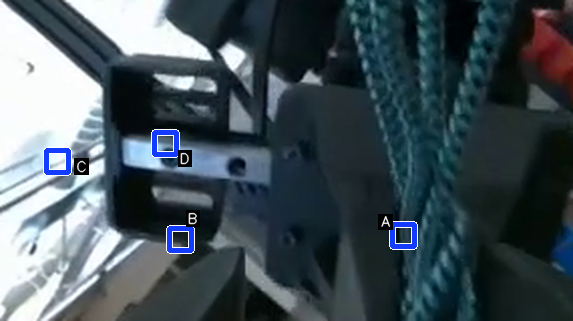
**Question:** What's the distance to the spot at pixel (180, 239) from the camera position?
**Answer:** 211 millimeters

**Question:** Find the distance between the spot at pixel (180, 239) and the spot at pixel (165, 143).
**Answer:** 33 millimeters

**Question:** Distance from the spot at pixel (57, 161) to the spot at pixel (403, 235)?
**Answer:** 5012 millimeters

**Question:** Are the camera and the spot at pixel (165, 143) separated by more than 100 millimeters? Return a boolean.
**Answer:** true

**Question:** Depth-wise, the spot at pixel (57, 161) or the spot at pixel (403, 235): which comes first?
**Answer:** the spot at pixel (403, 235)

